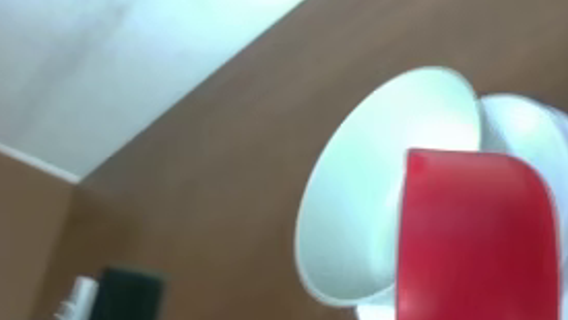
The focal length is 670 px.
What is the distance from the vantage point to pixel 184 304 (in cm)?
62.7

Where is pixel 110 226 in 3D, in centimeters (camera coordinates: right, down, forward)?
(-21.7, 8.7, 90.4)

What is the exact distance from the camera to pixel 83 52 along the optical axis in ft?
2.90

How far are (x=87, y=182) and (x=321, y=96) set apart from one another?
0.59 m

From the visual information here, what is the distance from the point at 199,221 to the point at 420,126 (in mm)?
379

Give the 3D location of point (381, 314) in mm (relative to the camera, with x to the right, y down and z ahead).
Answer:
(50, 80, 339)

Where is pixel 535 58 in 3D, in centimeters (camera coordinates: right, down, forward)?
(15.1, -6.1, 39.2)

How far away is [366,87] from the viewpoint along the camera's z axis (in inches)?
21.31

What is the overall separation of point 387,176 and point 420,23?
0.644 ft

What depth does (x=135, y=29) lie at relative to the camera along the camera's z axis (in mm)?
832

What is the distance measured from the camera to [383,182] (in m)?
0.37

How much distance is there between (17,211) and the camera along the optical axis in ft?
3.52

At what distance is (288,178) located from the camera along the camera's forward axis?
22.61 inches

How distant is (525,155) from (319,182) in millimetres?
110

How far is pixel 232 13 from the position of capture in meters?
0.78

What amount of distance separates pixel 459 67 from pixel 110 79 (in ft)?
1.87

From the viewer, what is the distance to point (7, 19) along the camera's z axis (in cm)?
86.1

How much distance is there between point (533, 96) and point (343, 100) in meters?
0.20
